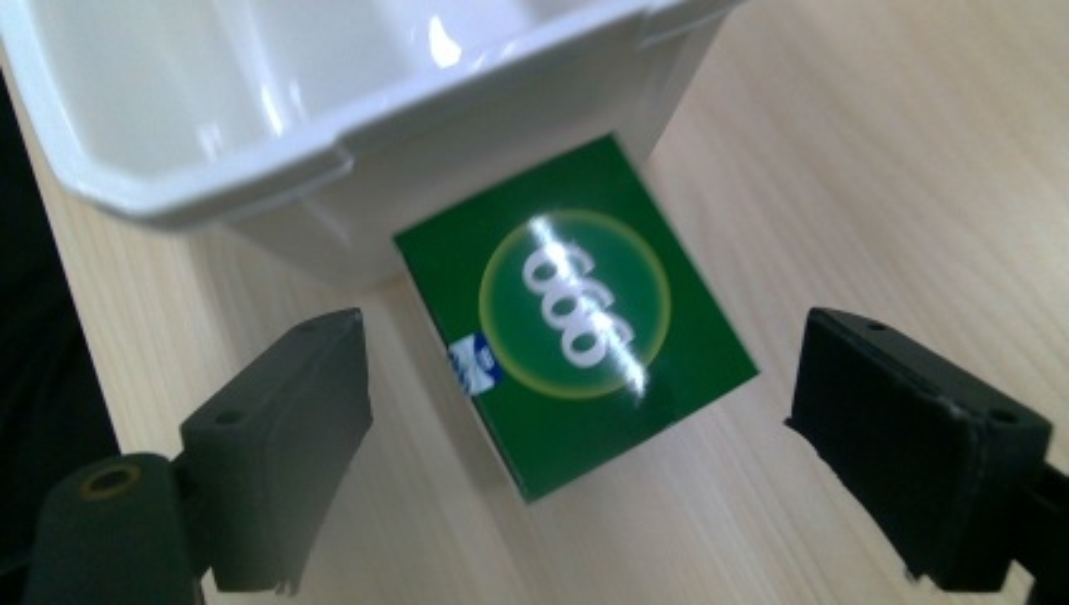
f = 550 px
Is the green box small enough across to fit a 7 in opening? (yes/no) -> yes
